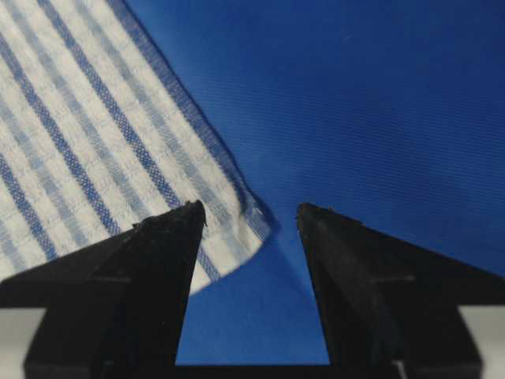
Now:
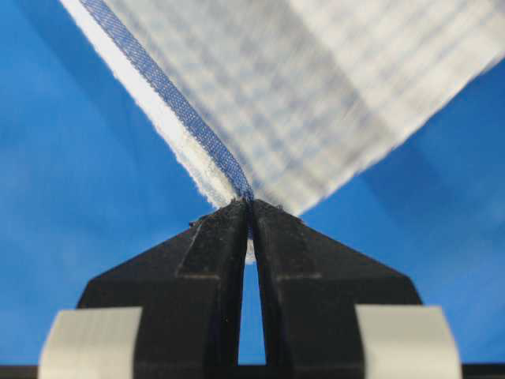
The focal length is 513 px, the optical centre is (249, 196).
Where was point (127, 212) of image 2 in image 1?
out of view
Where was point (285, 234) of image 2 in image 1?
on the gripper
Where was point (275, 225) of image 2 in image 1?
on the gripper
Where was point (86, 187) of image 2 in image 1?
out of view
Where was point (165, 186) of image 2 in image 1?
out of view
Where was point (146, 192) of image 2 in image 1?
out of view
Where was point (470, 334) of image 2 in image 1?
out of view
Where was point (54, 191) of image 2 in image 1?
out of view
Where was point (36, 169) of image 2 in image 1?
out of view
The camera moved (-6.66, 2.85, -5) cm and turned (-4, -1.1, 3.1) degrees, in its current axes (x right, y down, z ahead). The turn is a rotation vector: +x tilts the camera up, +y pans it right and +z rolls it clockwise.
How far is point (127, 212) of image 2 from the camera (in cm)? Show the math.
In image 1: out of view, so can't triangulate
Depth by eye ≈ 27.0 cm
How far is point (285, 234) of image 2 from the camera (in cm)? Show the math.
In image 1: it moves with the camera, so can't triangulate
Depth by eye ≈ 11.3 cm
